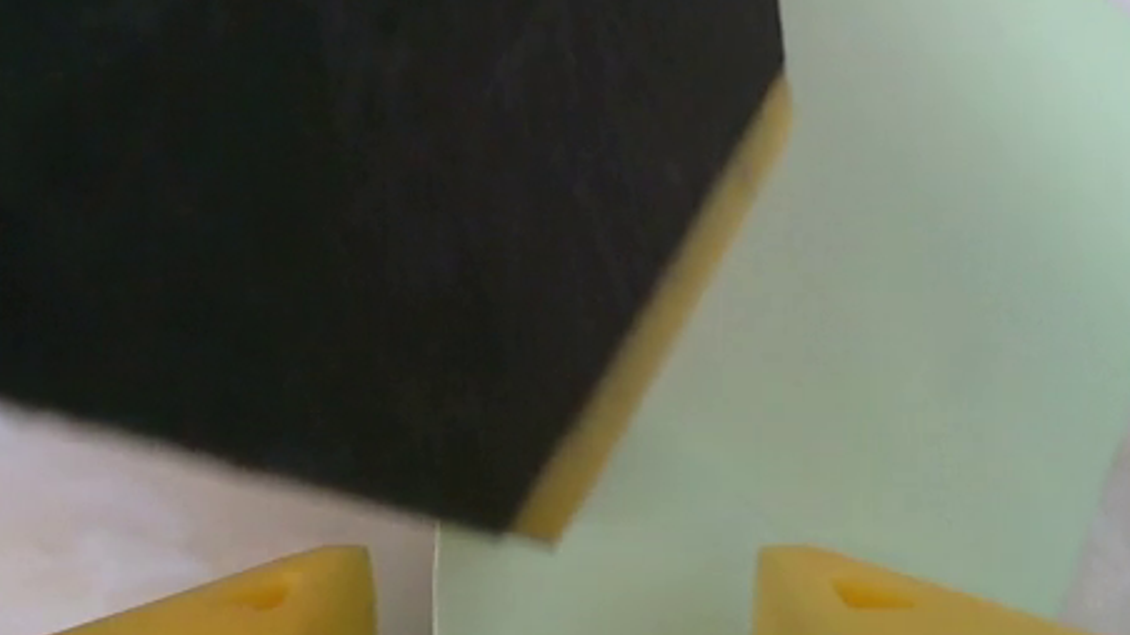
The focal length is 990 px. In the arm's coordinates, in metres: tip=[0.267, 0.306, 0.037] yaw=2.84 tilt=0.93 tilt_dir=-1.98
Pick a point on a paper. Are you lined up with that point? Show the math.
Paper: pixel (898, 386)
Where the gripper would land if it went straight down: (535, 622)
Error right in the image ≈ 0.051 m
Error up in the image ≈ 0.031 m
Image right, in the arm's axes = (cos(yaw), sin(yaw)) = (cos(2.84), sin(2.84)) = (-0.955, 0.297)
Image up, in the arm's axes = (-sin(yaw), cos(yaw)) = (-0.297, -0.955)
Move = error right × image right + error up × image up = 0.051 × (-0.955, 0.297) + 0.031 × (-0.297, -0.955) = (-0.058, -0.014) m
Goal = tip + move = (0.267, 0.306) + (-0.058, -0.014) = (0.209, 0.292) m
Length of the move = √((-0.058)² + (-0.014)²) = 0.060 m
Lined up (within 0.02 m)? 0.060 ≥ 0.02, so no
